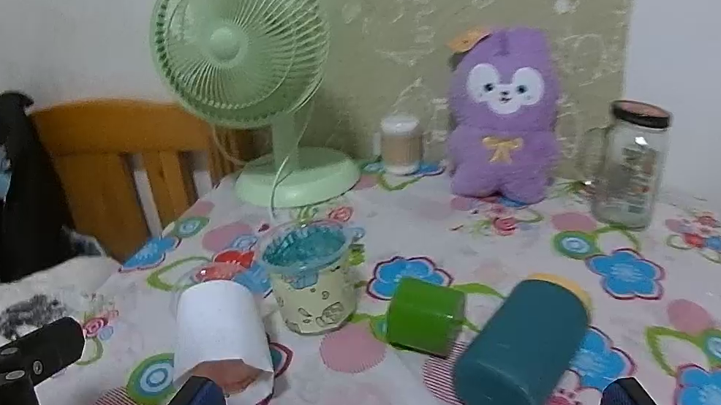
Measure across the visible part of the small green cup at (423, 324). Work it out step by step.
Physical size: about 5.3 cm
Edges: (416, 352), (434, 283)
Size in pixels = sqrt((434 - 416)^2 + (352 - 283)^2) = 71 px
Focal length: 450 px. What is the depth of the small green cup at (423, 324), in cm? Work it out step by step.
Distance from the camera = focal length * physical size / size in pixels = 450 * 5.3 / 71 = 33.6 cm
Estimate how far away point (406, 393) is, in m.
0.304
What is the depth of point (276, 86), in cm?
44.6
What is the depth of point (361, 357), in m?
0.333
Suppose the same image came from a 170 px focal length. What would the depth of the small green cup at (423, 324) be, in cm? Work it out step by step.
Distance from the camera = focal length * physical size / size in pixels = 170 * 5.3 / 71 = 12.7 cm
